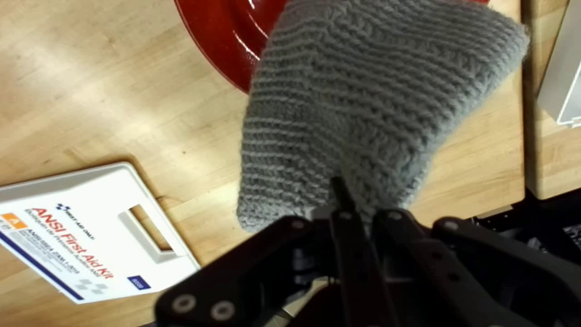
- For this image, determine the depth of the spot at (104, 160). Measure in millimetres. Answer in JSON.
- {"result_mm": 381}
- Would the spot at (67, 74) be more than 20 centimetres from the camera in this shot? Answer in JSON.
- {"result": true}
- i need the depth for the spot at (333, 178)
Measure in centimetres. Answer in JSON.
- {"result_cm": 16.0}
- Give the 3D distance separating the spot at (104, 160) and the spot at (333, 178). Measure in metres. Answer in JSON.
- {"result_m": 0.321}
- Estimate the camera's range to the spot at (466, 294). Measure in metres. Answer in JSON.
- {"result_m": 0.079}
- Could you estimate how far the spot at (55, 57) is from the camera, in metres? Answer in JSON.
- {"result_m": 0.303}
